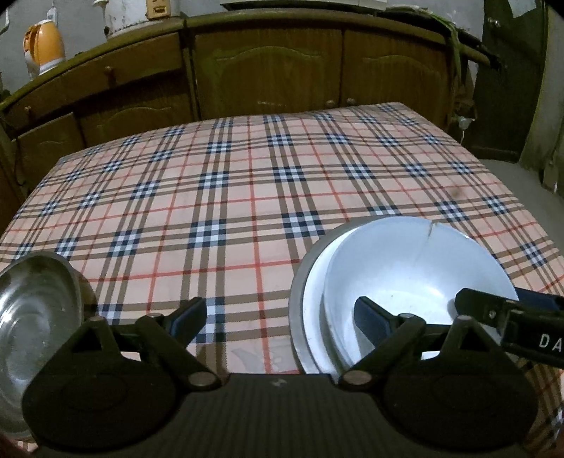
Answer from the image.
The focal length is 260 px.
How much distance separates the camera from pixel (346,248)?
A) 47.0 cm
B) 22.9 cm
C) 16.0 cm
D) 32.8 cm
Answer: C
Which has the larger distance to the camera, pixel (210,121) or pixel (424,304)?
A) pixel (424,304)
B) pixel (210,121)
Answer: B
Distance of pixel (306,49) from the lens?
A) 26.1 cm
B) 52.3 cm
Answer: B
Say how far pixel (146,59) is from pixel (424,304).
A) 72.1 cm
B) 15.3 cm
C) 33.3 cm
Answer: A
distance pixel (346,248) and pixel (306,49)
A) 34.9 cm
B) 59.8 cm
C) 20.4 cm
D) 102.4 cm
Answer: B
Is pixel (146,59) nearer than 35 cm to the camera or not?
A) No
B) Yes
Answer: A
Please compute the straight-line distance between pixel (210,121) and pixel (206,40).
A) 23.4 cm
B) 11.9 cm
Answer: A
